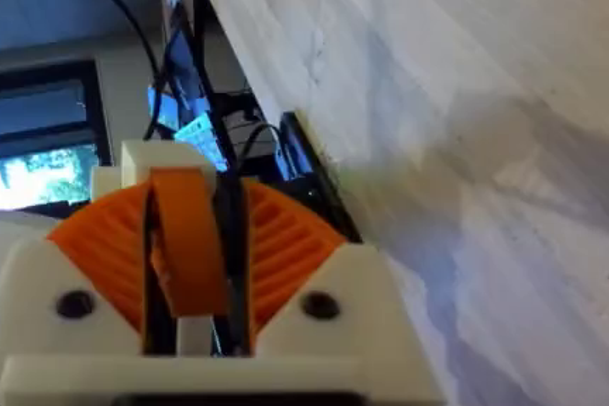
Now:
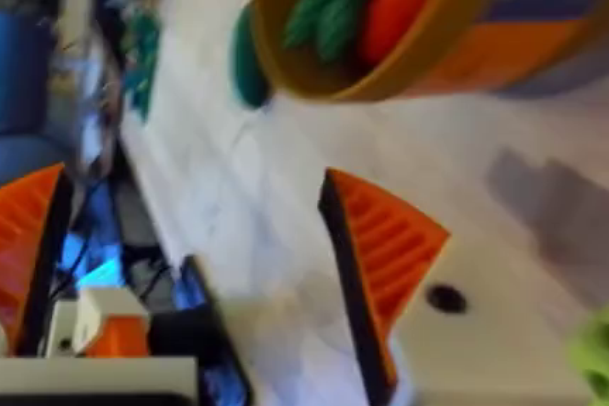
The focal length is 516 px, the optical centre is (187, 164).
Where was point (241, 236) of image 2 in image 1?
[356, 84]
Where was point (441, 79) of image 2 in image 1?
out of view
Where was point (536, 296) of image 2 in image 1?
out of view
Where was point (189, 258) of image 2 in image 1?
[289, 114]
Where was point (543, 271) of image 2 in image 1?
out of view
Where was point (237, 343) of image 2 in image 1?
[355, 221]
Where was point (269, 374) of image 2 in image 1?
[402, 267]
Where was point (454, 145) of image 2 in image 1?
out of view
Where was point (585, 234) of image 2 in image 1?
out of view
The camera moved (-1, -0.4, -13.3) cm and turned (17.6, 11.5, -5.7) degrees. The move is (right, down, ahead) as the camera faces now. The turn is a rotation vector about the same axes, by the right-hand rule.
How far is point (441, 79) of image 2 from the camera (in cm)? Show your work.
In image 1: out of view, so can't triangulate
Estimated depth ≈ 19.0 cm
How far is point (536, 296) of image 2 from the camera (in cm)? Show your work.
In image 1: out of view, so can't triangulate
Estimated depth ≈ 22.9 cm
